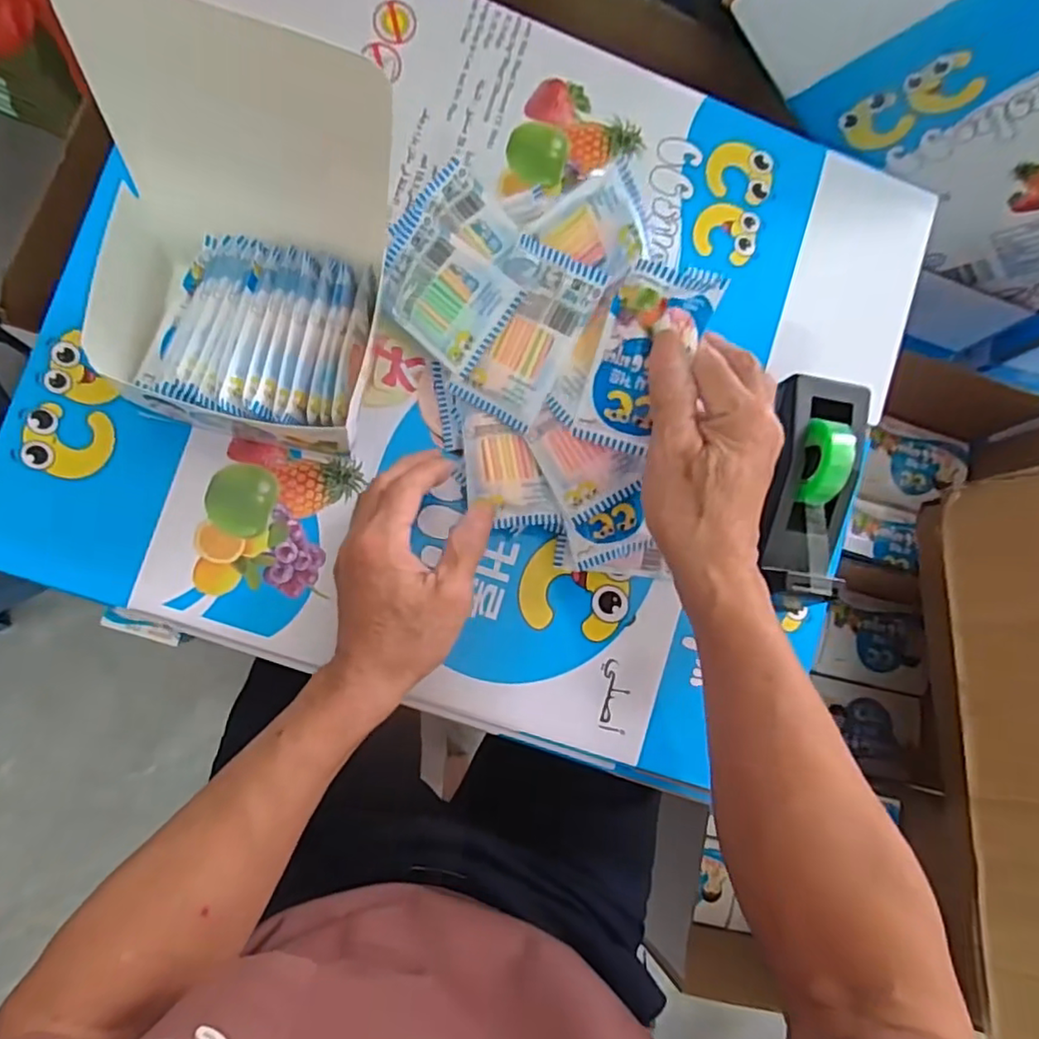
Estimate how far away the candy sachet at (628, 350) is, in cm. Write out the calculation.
Opposite edges: (675, 270), (589, 441)
True size ≈ 11.1 cm
Size in pixels = √((675 − 589)² + (441 − 270)²) = 191 px
Focal length ≈ 630 px
Depth = focal length × true size ÷ size in pixels = 630 × 11.1 ÷ 191 = 36.6 cm
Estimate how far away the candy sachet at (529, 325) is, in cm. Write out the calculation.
Opposite edges: (565, 255), (486, 413)
True size ≈ 11.3 cm
Size in pixels = √((565 − 486)² + (413 − 255)²) = 177 px
Depth = focal length × true size ÷ size in pixels = 630 × 11.3 ÷ 177 = 40.2 cm
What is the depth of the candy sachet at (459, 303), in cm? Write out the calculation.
Opposite edges: (398, 262), (494, 340)
True size ≈ 8.1 cm
Size in pixels = √((494 − 398)² + (340 − 262)²) = 124 px
Depth = focal length × true size ÷ size in pixels = 630 × 8.1 ÷ 124 = 41.2 cm
